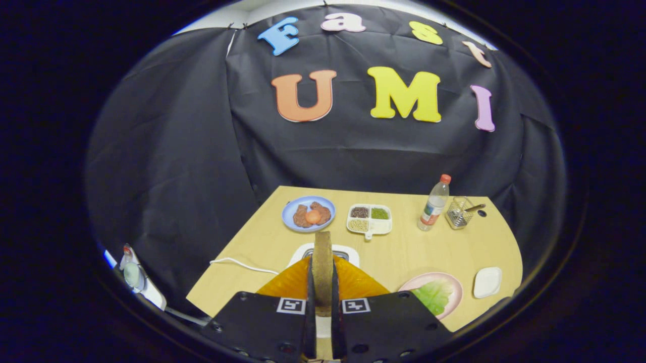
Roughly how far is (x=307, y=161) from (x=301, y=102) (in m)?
0.349

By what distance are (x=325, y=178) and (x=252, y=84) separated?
0.717 m

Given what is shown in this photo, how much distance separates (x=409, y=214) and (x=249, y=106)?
0.953m

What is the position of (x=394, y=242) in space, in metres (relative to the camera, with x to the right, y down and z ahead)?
(0.217, 0.213, 0.463)

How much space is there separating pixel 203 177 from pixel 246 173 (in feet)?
0.906

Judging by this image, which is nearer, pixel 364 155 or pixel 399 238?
pixel 399 238

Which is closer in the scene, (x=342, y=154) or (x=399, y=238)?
(x=399, y=238)

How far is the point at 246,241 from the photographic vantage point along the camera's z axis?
0.484 m

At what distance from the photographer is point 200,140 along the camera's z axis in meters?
0.570

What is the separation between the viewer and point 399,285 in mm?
317

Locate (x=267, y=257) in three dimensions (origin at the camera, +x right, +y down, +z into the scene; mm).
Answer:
(-183, 254, 426)

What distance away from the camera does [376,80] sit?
0.570 m

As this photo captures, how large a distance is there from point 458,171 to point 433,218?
51.3cm

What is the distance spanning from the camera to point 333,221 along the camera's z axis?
1.899 feet

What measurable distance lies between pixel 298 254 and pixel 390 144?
0.689 m

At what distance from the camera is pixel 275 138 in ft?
2.530

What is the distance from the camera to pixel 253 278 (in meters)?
0.351

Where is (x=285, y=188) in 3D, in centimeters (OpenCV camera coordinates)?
(-21.2, 1.7, 81.1)

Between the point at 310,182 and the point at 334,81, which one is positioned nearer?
the point at 334,81

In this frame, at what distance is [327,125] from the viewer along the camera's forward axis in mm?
727

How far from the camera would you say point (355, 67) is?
1.796 feet

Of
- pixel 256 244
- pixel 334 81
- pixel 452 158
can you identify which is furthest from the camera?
pixel 452 158

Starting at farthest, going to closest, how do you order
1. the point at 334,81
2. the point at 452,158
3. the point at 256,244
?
the point at 452,158, the point at 334,81, the point at 256,244
